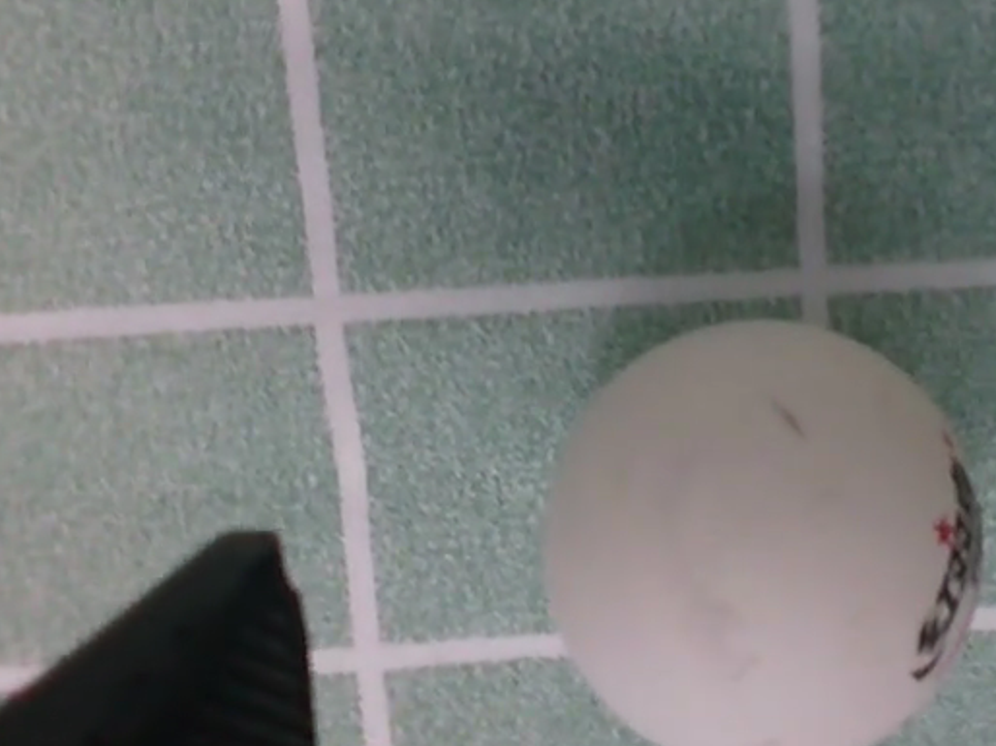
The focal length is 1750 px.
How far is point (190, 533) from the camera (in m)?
0.171
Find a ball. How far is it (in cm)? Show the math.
Pixel: (764, 531)
Opposite edges: (545, 546), (979, 546)
Span in pixels = 979 - 545 = 434 px
Real span ≈ 3.6 cm
Depth = focal length · real span / span in pixels = 1750 · 3.6 / 434 = 14.5 cm
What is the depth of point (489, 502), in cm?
17.1
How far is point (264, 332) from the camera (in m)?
0.166
